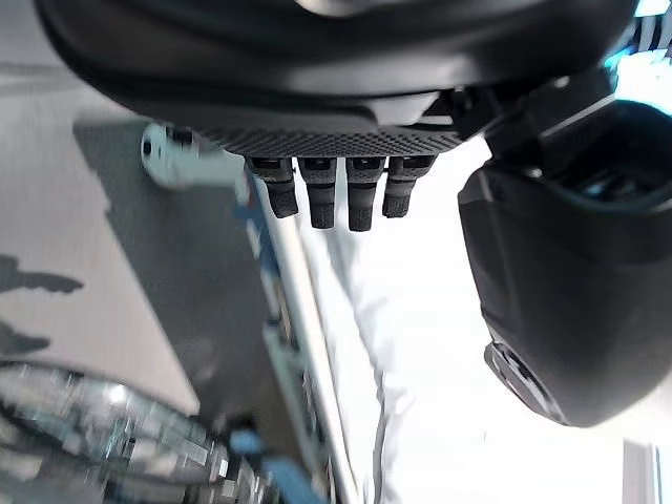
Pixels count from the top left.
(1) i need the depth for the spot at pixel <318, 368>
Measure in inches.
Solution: It's 16 in away.
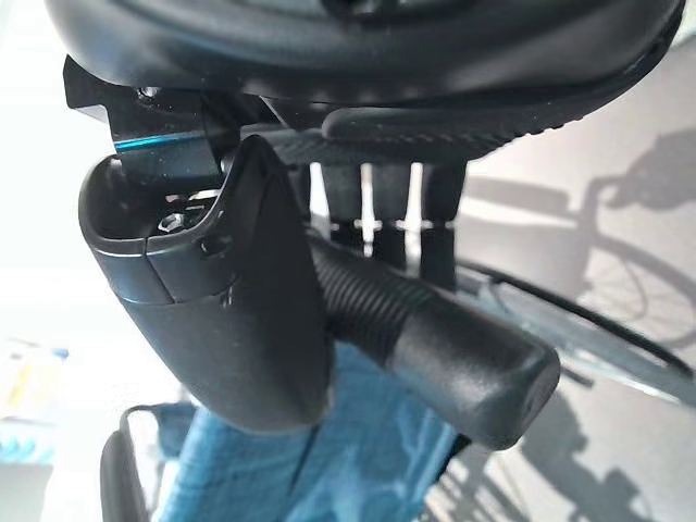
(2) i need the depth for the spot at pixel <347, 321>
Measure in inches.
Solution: It's 4 in away.
